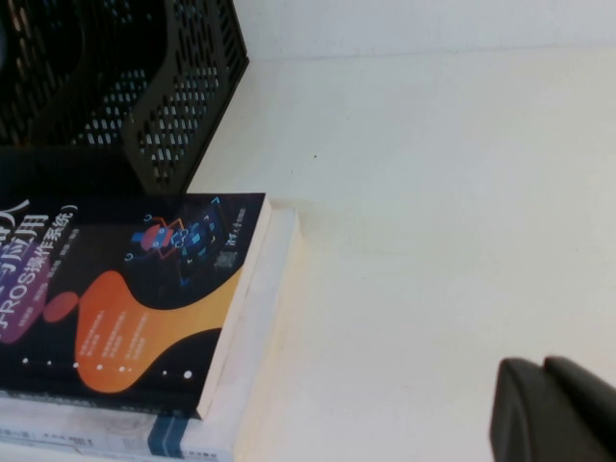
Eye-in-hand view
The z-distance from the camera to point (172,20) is 19 in.
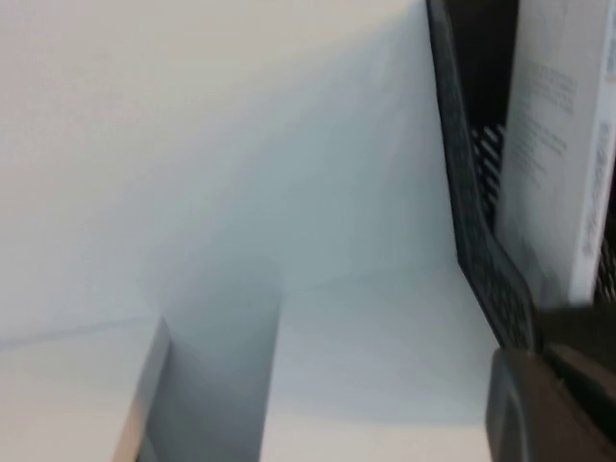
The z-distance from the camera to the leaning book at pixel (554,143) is 15 in.
